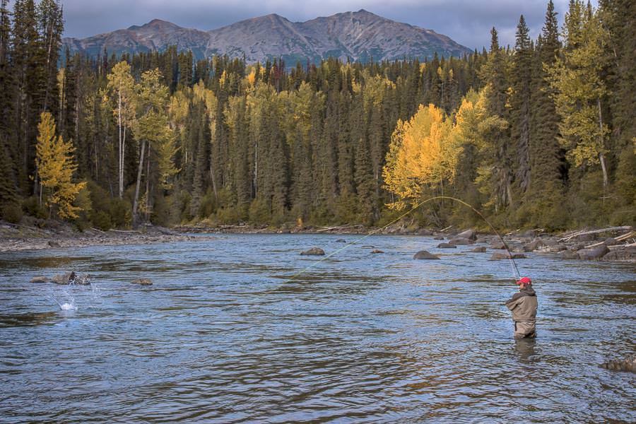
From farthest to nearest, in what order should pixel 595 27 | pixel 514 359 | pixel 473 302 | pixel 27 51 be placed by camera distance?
pixel 27 51
pixel 595 27
pixel 473 302
pixel 514 359

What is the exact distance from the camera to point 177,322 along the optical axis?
12523mm

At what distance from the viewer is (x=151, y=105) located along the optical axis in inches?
2147

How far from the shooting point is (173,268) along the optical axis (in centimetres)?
2409

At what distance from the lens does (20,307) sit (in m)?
13.9

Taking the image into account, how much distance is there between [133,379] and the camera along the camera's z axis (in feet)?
27.3

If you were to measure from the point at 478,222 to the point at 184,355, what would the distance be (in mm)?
48957

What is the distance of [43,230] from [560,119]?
38.4 meters

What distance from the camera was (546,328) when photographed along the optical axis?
1196cm

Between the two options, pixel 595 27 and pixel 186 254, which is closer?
pixel 186 254

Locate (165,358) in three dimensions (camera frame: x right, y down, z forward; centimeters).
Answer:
(-242, 232, 948)

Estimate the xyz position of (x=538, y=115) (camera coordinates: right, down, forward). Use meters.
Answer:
(17.60, -7.71, 47.91)

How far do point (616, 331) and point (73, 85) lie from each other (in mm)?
53259

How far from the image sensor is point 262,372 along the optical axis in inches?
343

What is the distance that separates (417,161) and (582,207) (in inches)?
1120

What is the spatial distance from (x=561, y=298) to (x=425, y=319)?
507 centimetres

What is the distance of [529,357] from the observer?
959 cm

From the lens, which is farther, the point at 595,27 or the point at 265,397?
the point at 595,27

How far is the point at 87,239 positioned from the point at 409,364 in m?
35.5

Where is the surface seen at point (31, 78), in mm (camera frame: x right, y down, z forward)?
(-24049, -11179, 50281)

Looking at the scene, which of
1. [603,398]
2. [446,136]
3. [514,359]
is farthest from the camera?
[446,136]

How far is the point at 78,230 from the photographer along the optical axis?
43688 mm

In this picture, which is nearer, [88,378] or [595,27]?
[88,378]
